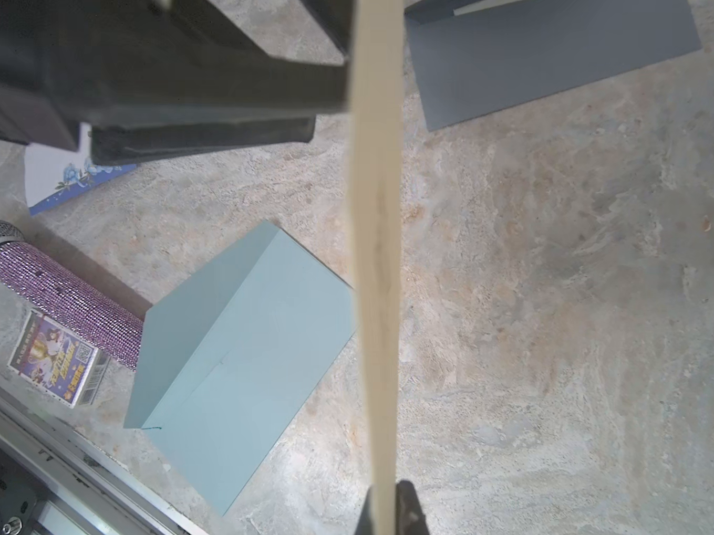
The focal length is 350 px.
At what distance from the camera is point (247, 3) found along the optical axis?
395mm

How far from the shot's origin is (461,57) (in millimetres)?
326

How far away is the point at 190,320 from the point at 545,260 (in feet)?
1.013

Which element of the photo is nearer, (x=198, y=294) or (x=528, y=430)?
(x=528, y=430)

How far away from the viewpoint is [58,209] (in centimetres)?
41.2

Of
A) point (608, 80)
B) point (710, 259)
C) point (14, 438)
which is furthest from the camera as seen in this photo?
point (14, 438)

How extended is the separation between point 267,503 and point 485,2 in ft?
1.506

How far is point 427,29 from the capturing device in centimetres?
33.9

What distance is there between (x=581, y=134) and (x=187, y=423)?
42.1cm

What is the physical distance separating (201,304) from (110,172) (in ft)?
0.573

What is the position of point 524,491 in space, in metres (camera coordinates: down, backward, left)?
(0.163, -0.252, -0.130)

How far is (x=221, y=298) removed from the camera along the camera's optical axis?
1.133 ft

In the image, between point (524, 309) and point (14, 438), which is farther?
point (14, 438)

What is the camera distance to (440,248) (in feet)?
0.991

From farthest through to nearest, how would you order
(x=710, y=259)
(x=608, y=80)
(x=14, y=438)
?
(x=14, y=438) > (x=608, y=80) > (x=710, y=259)

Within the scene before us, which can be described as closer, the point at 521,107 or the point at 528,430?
the point at 528,430

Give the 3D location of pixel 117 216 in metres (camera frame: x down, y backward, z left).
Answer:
(-0.047, -0.391, 0.243)

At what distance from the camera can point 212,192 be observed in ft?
1.209

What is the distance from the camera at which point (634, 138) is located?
0.276 meters

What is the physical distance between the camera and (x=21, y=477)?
35.8 cm

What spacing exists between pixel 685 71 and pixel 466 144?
17.9 cm

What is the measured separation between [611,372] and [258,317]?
300 mm

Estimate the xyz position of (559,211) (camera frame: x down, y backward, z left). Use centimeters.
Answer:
(-4.2, -28.2, -16.8)
